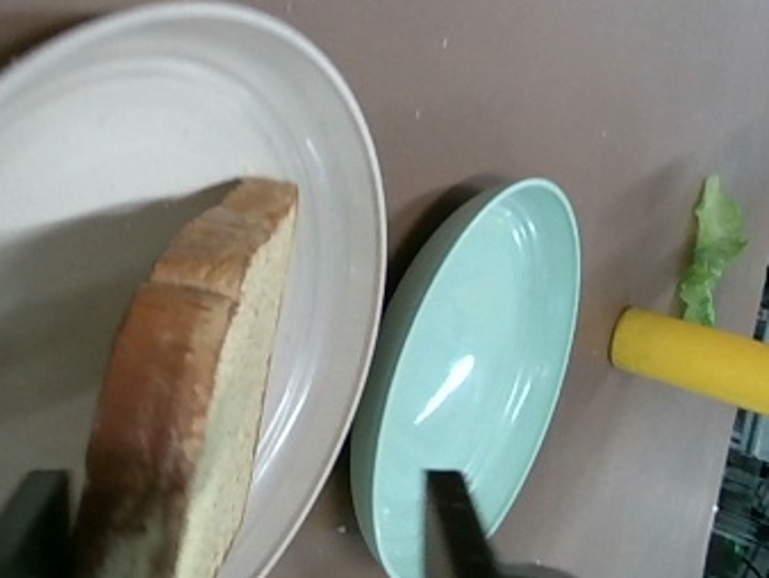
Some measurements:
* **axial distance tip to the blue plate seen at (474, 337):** 279 mm
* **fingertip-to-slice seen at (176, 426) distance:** 29 mm
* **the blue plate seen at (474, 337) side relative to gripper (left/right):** Right
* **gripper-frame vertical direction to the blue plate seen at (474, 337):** Down
